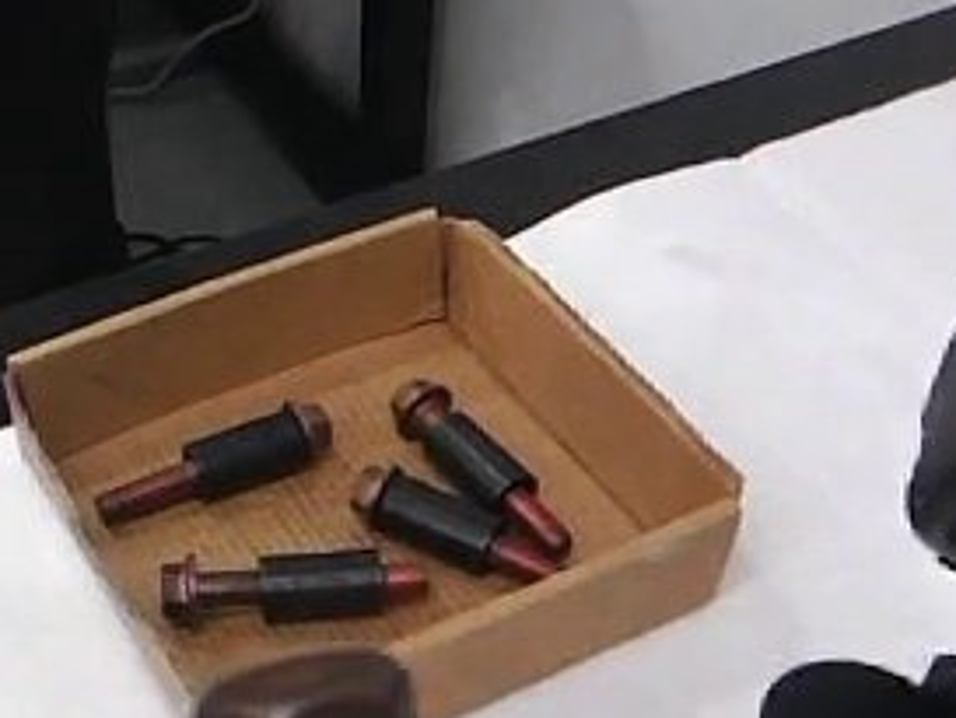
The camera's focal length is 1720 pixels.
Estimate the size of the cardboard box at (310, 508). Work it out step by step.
Actual size ≈ 16.5 cm
Edges: (108, 584), (646, 382)
Apparent size = √((646 - 108)² + (584 - 382)²) = 575 px
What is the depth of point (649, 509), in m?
0.499
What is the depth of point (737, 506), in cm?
45.5
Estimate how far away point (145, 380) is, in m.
0.533
